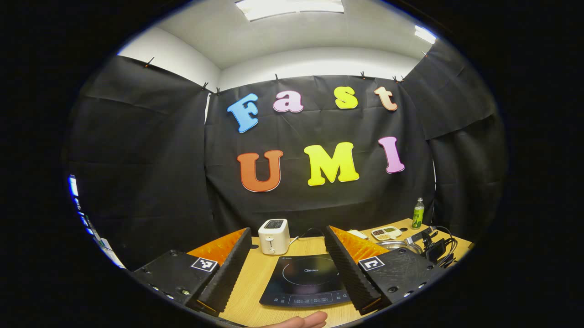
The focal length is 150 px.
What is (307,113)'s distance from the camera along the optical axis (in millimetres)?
1000

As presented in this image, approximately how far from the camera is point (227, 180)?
35.97 inches

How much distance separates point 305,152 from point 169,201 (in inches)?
36.74

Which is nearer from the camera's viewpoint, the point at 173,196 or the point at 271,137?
the point at 173,196

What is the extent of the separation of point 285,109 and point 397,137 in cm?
89.1

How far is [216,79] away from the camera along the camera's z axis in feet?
5.576

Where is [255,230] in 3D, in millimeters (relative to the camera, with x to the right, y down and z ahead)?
(-234, 485, 853)

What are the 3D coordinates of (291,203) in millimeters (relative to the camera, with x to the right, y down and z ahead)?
(3, 269, 883)

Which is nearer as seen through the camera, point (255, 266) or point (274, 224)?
point (255, 266)

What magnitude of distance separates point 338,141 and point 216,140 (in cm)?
89.0

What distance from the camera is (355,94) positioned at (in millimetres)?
1007

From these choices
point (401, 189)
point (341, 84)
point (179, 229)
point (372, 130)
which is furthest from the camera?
point (341, 84)

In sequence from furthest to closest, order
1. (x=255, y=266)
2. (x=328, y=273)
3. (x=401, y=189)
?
(x=401, y=189) > (x=255, y=266) > (x=328, y=273)

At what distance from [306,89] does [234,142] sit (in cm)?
74.5

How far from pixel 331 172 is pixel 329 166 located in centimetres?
4.3

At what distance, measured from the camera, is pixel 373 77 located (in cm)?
102.0

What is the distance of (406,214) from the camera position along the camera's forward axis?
0.716m

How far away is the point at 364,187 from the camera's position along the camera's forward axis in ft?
2.803

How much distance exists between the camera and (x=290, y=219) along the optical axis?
0.858 metres

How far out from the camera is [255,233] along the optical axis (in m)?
0.856

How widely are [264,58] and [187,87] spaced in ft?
5.221

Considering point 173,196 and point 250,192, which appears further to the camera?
point 250,192

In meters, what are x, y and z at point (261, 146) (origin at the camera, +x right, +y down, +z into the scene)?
(-0.206, -0.155, 0.974)
